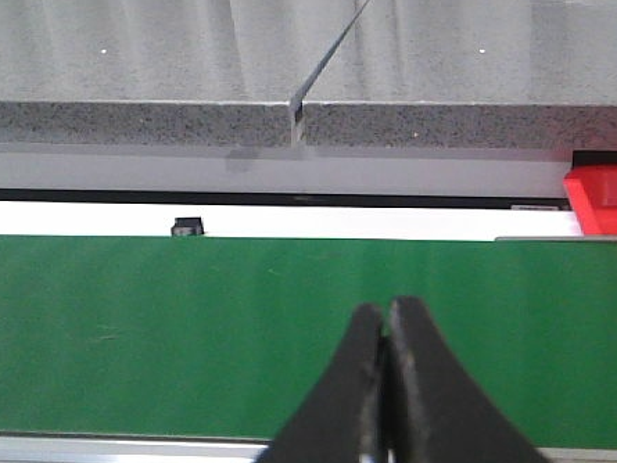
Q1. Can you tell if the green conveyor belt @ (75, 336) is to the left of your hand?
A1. yes

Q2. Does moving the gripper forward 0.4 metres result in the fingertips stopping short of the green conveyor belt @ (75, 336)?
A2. no

